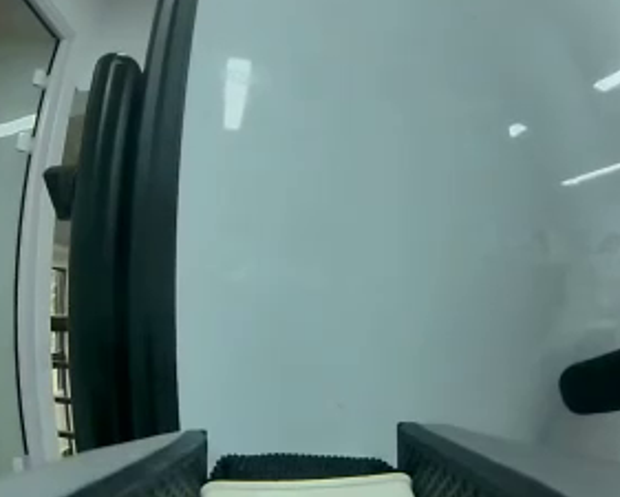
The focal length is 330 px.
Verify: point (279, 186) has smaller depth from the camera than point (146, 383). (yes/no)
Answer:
no
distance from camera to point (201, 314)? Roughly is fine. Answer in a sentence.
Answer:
Point (201, 314) has a depth from the camera of 5 in.
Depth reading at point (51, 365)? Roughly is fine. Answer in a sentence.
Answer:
The distance between the lens and point (51, 365) is 45 in.
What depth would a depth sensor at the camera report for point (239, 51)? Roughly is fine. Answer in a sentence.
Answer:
Point (239, 51) appears at a camera distance of 6 in.
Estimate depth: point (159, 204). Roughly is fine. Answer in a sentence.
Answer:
Looking through the camera, point (159, 204) is about 5 in away.
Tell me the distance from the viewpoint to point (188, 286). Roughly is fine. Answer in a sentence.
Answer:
The distance from the camera to point (188, 286) comes out to 5 in.
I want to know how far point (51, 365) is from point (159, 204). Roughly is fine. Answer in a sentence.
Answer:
The Euclidean distance from point (51, 365) to point (159, 204) measures 61 in.
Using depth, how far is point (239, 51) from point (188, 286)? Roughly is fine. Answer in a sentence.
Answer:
The real-world distance between point (239, 51) and point (188, 286) is approximately 4 in.
